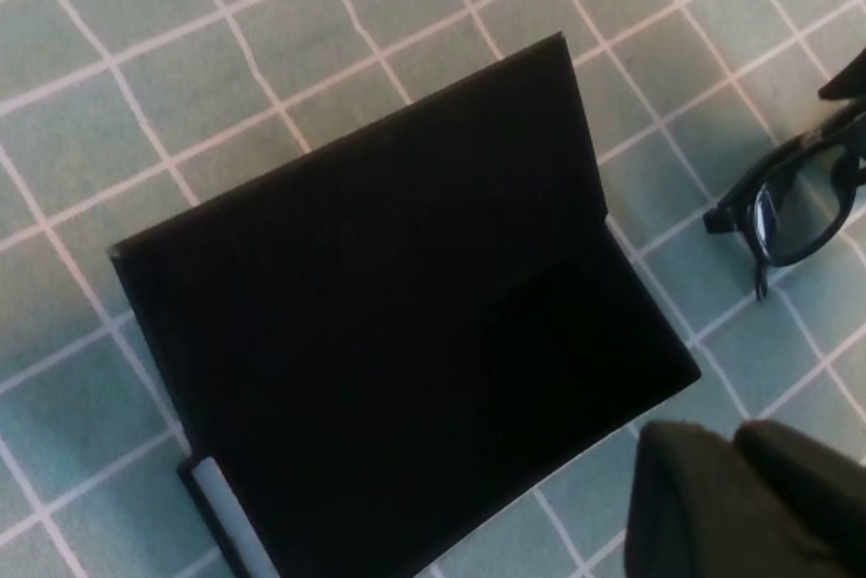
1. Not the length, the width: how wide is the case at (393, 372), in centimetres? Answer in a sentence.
The real-world width of the case at (393, 372) is close to 16.7 centimetres.
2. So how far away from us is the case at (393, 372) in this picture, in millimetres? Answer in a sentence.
From where the picture was taken, the case at (393, 372) is about 315 millimetres away.
